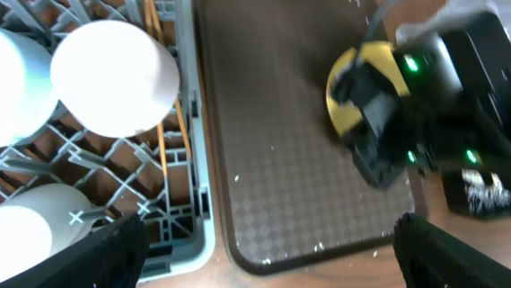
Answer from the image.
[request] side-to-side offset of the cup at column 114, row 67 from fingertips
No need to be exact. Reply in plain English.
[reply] In the left-right direction, the cup at column 114, row 67 is displaced from the claw by 14 cm left.
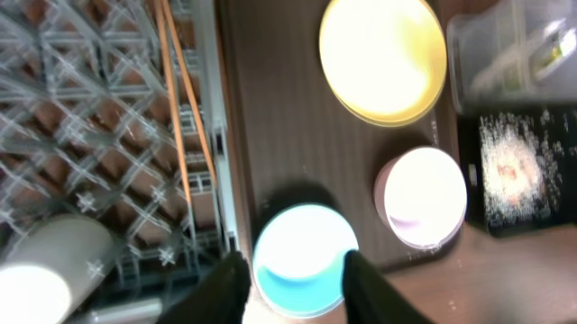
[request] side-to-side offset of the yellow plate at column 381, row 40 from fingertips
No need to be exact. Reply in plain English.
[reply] In the left-right direction, the yellow plate at column 381, row 40 is displaced from the claw by 12 cm right.
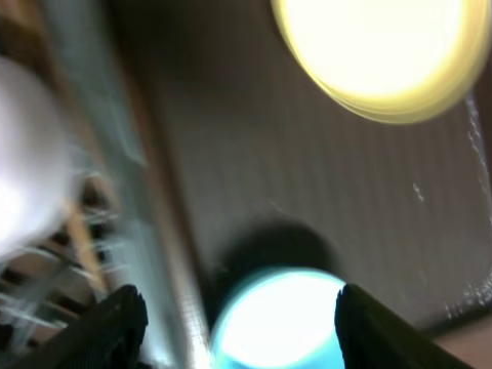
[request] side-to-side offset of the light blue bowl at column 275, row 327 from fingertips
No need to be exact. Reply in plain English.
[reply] In the left-right direction, the light blue bowl at column 275, row 327 is displaced from the claw by 3 cm right.
